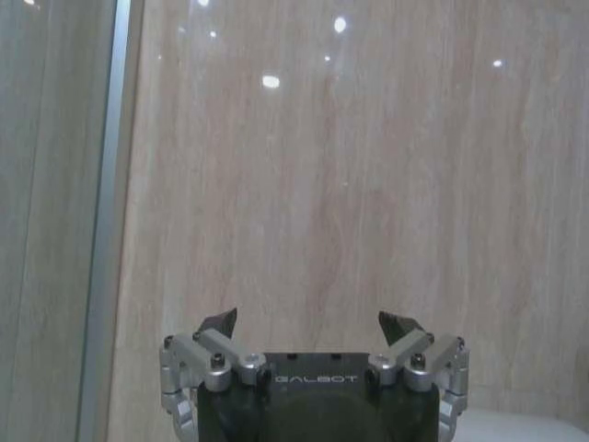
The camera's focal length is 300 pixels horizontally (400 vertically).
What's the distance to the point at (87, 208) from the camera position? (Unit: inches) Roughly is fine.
18 inches

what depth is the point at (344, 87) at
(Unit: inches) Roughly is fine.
22 inches

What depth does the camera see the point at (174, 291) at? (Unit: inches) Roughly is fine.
20 inches

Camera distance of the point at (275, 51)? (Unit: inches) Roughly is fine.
22 inches

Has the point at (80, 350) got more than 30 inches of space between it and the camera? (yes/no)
No

